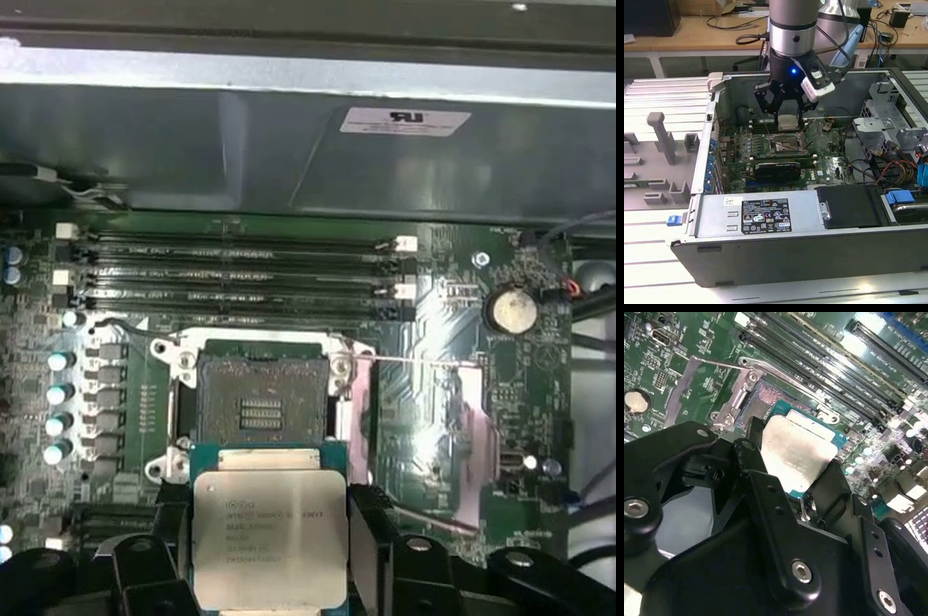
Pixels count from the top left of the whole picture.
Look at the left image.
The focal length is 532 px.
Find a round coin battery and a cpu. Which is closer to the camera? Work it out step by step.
Round coin battery: at (511, 309), depth ≈ 23.9 cm
Cpu: at (270, 534), depth ≈ 14.7 cm
Depths: 14.7 < 23.9
Closer to the camera: cpu
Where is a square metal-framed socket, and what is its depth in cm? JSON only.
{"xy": [261, 404], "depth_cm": 24.0}
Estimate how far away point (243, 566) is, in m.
0.147
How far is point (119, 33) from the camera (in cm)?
9.6
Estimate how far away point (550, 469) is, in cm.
24.1
